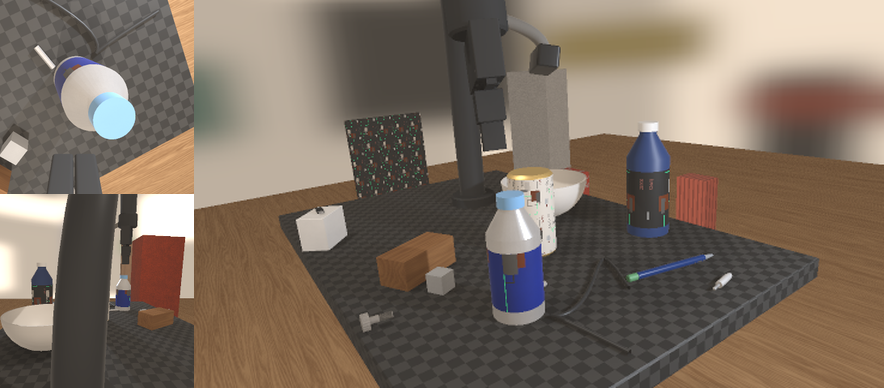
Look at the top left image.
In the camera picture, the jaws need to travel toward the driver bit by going up.
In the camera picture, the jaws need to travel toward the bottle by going up.
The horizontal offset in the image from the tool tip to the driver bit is 3.6 cm left.
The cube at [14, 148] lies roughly 17.7 cm from the fingertips.
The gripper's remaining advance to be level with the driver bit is 17.1 cm.
